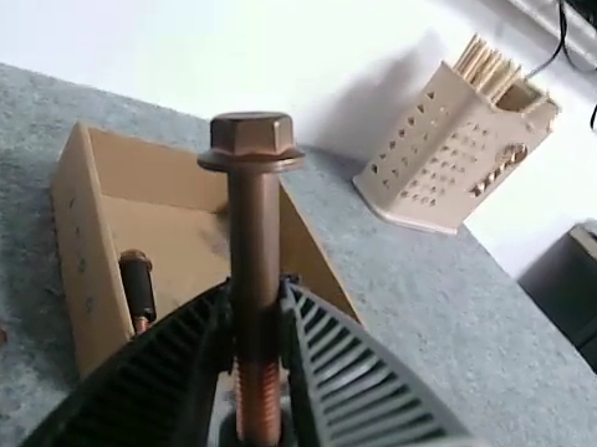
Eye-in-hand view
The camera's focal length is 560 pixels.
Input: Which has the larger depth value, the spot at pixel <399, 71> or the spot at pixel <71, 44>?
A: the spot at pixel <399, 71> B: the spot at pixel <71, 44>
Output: A
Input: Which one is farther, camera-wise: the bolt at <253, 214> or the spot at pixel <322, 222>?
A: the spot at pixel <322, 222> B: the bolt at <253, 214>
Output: A
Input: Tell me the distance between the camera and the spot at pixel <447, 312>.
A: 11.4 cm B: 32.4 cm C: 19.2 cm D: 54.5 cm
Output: D
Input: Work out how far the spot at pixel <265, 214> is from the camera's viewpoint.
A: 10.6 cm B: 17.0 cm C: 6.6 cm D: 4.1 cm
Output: A
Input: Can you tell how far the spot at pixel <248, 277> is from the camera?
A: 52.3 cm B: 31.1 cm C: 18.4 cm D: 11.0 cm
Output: D
